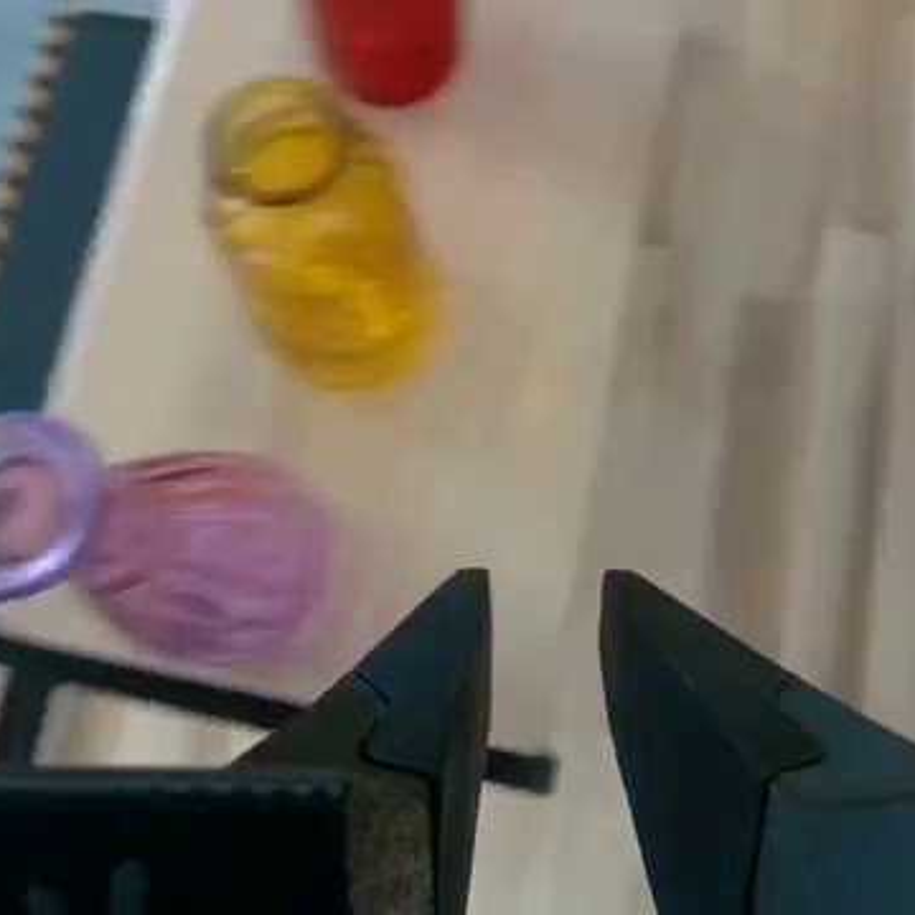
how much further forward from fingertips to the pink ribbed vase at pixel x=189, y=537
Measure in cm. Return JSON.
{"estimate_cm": 12.0}
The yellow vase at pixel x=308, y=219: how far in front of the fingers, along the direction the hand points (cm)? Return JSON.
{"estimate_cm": 12.3}
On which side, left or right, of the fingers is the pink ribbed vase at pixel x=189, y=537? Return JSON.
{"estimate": "left"}
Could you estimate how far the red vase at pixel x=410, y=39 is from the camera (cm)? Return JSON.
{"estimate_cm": 29.0}
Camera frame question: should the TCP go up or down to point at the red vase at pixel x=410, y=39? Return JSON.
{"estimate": "up"}
